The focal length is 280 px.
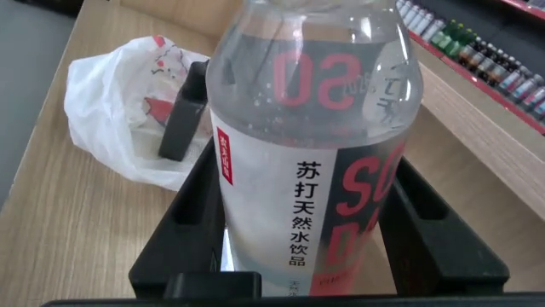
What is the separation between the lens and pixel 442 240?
74 mm

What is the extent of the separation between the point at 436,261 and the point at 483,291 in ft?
0.037

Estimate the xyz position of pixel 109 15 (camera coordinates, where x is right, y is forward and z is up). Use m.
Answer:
(-0.346, 0.583, 0.287)

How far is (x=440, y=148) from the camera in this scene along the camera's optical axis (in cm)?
30.2

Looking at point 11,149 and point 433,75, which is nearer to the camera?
point 433,75

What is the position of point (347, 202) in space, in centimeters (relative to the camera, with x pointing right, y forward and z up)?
(2.1, 7.7, -1.4)

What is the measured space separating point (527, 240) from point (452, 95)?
0.414 feet

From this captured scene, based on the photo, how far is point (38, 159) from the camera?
296 mm

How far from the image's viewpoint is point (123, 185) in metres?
0.323

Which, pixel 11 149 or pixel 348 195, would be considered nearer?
pixel 348 195

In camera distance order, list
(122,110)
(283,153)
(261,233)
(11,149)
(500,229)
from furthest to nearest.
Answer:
(11,149) > (122,110) > (500,229) > (261,233) > (283,153)

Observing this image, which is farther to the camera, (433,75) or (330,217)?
(433,75)

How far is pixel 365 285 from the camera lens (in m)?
0.397

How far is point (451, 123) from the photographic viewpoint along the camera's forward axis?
0.235 meters

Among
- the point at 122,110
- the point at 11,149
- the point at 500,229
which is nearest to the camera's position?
the point at 500,229

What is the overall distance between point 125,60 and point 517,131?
0.388m

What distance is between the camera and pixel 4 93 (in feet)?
3.758

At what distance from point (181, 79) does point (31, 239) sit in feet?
0.892

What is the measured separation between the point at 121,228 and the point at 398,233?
28.4 centimetres

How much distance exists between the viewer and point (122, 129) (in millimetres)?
283

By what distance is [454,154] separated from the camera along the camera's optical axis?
281 millimetres

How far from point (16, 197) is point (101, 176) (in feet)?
0.245

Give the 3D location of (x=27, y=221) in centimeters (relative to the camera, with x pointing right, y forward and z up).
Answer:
(-22.3, 25.0, -6.2)
